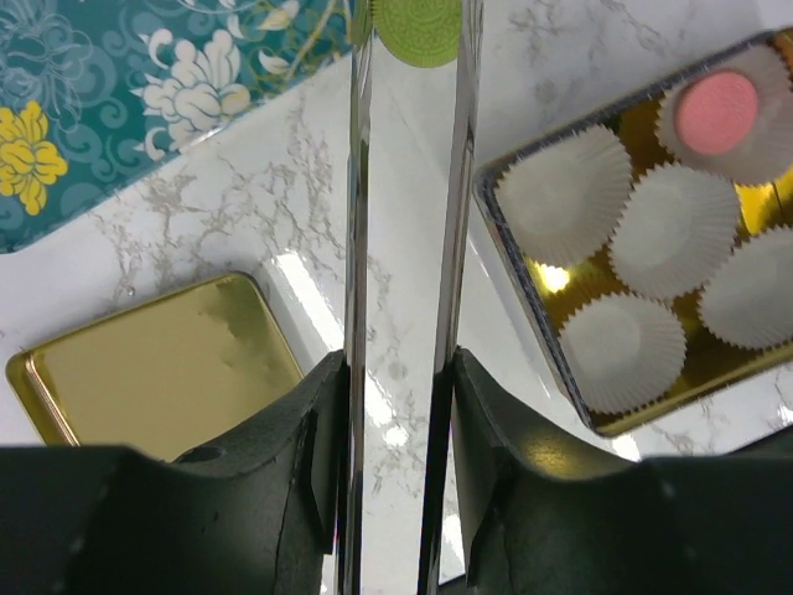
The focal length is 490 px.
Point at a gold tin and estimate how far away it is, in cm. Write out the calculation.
Location: (164, 374)
Edges: (38, 431), (278, 328)
Apparent size = √((278 − 38)² + (431 − 328)²) = 261 px
Real size ≈ 17.3 cm
Depth = focal length × real size ÷ apparent size = 490 × 17.3 ÷ 261 = 32.5 cm
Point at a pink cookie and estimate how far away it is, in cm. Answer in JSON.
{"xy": [716, 110], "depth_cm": 27.2}
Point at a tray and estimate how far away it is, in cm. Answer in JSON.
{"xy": [716, 365], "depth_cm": 28.8}
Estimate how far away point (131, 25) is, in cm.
26.6
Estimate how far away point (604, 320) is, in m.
0.284
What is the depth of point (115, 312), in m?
0.309
